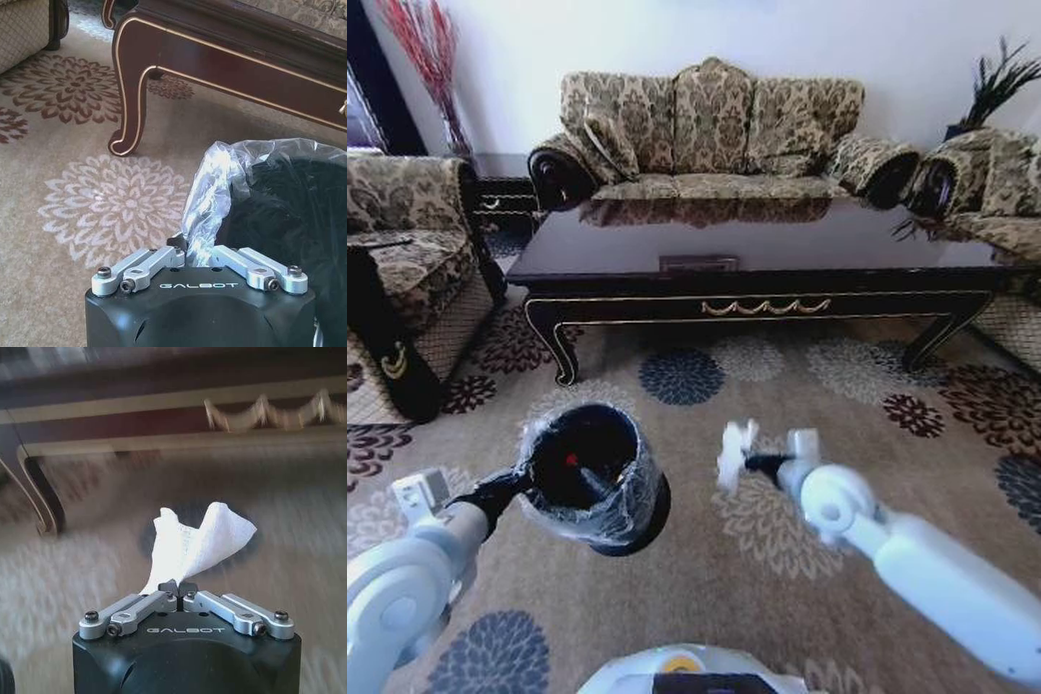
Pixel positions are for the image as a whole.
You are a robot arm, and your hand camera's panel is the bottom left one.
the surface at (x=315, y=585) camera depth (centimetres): 66.5
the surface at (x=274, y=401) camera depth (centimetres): 53.6
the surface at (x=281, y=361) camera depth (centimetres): 49.0
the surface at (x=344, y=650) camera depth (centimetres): 53.8
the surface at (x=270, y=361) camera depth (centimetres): 49.5
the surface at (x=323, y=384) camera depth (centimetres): 50.2
